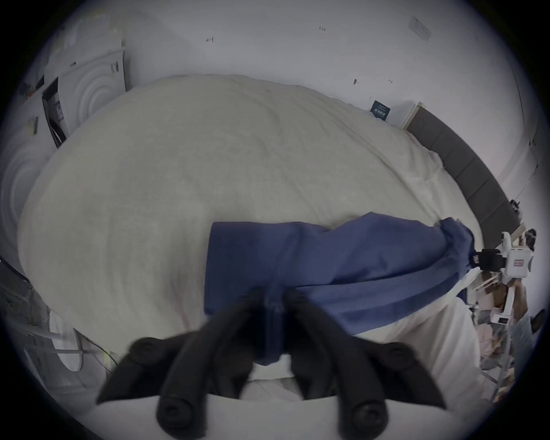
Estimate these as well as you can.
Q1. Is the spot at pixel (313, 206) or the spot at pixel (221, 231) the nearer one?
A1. Comparing the spot at pixel (313, 206) with the spot at pixel (221, 231), the nearer to the camera is the spot at pixel (221, 231).

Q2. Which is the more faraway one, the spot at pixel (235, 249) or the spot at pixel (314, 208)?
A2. Between the spot at pixel (235, 249) and the spot at pixel (314, 208), the object deeper in the scene is the spot at pixel (314, 208).

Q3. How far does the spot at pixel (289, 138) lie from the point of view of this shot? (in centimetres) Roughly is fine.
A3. The spot at pixel (289, 138) appears at a camera distance of 30 centimetres.

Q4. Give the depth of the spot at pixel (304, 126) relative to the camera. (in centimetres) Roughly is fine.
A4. The range from the camera to the spot at pixel (304, 126) is 36 centimetres.

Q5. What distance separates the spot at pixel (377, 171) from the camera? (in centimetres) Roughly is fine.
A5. The camera is separated from the spot at pixel (377, 171) by 33 centimetres.

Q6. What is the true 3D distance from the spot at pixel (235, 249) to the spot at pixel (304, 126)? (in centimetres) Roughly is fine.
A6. A string stretched from the spot at pixel (235, 249) to the spot at pixel (304, 126) would measure 36 centimetres.

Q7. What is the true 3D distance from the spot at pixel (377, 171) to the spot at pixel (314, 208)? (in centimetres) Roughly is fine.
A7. Straight-line distance, the spot at pixel (377, 171) to the spot at pixel (314, 208): 24 centimetres.

